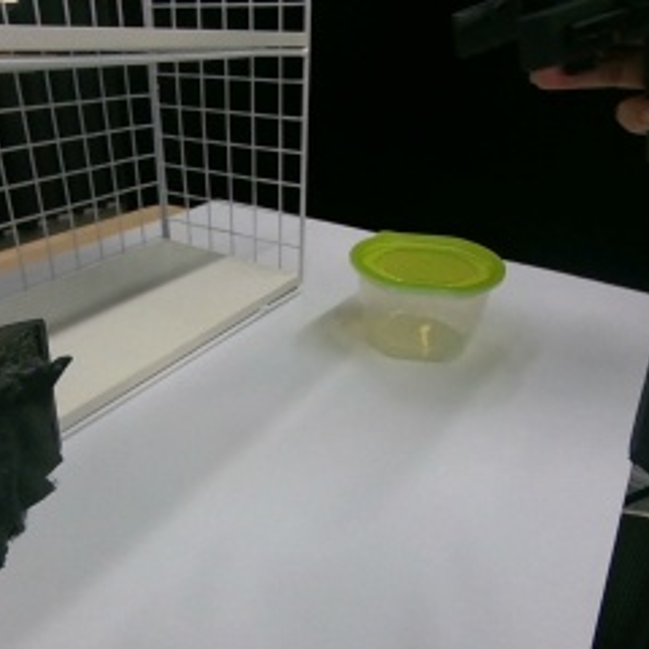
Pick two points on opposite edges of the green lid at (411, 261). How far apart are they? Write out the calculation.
Real size ≈ 10.3 cm
Edges: (350, 255), (503, 270)
Size in the image = √((503 − 350)² + (270 − 255)²) = 154 px
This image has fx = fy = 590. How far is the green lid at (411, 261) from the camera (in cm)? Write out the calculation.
Distance = focal length × real size ÷ size in the image = 590 × 10.3 ÷ 154 = 39.5 cm
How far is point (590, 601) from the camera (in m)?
0.236
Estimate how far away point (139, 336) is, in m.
0.398
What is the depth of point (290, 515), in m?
0.274
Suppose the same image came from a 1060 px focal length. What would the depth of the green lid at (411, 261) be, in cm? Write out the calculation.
Distance = focal length × real size ÷ size in the image = 1060 × 10.3 ÷ 154 = 70.9 cm
